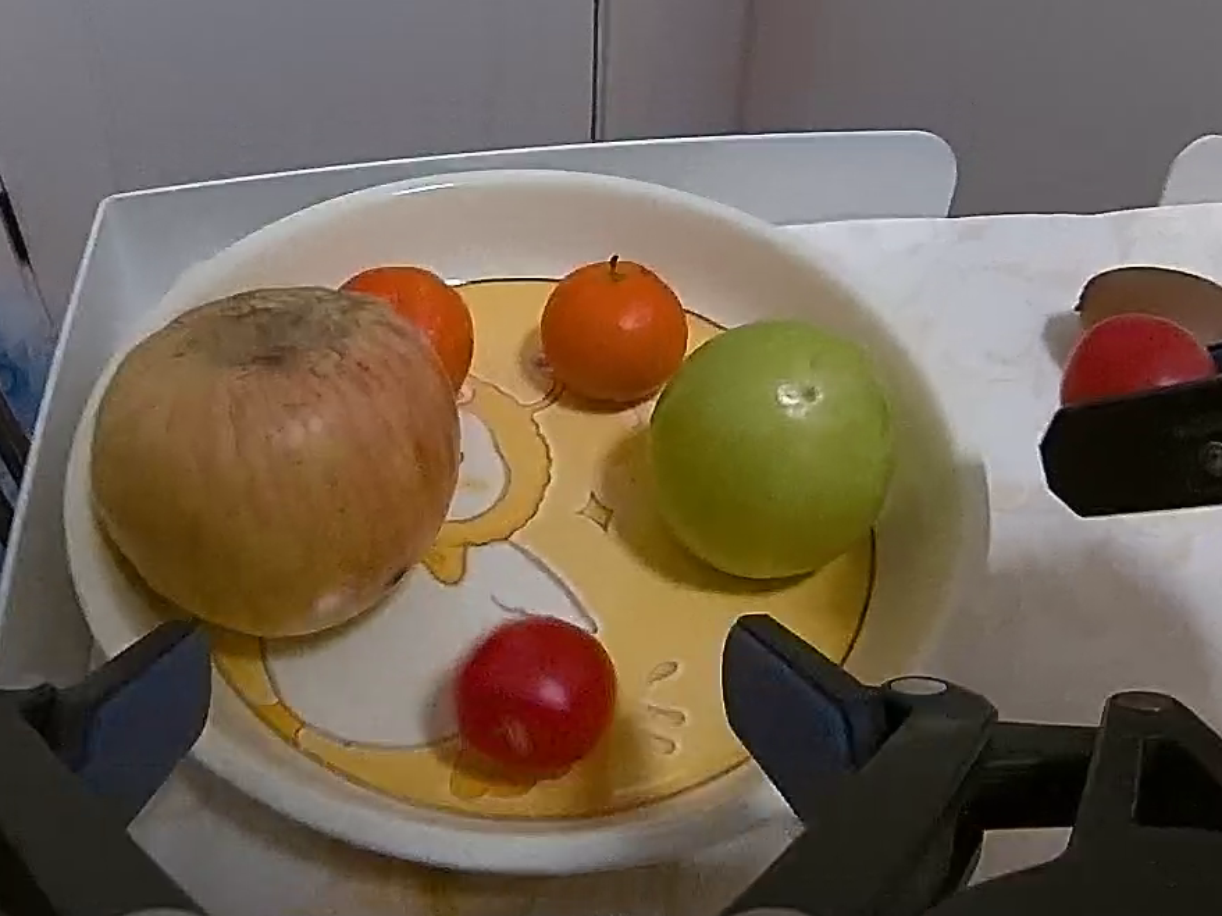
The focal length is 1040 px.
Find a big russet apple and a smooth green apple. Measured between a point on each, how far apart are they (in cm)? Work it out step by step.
Big russet apple: at (281, 460), depth ≈ 17.5 cm
Smooth green apple: at (772, 446), depth ≈ 19.5 cm
Gap across the image ≈ 9.0 cm
Depth gap = 19.5 − 17.5 = 2.0 cm
Distance = √(gap across the image² + depth gap²) = √(9.0² + 2.0²) = 9.2 cm
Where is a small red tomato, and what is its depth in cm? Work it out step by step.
Pixel: (534, 698)
Edge pixels: (534, 615), (534, 784)
Span in pixels = 784 − 615 = 169 px
Actual span ≈ 3.1 cm
Distance = focal length × actual span / span in pixels = 1040 × 3.1 / 169 = 19.1 cm
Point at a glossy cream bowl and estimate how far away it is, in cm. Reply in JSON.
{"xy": [927, 412], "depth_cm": 22.6}
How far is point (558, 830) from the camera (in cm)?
16.1
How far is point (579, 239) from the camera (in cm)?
29.4
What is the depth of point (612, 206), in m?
0.290
